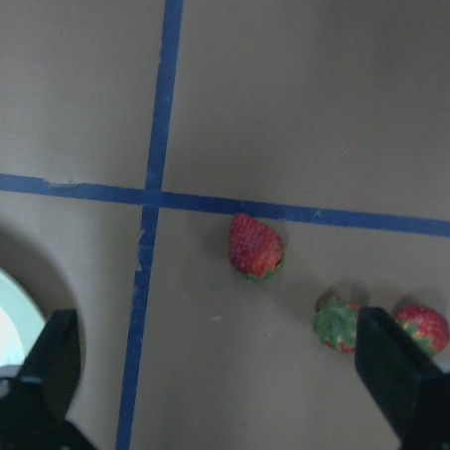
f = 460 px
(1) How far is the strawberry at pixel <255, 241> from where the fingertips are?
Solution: The fingertips are 4.1in from the strawberry at pixel <255, 241>.
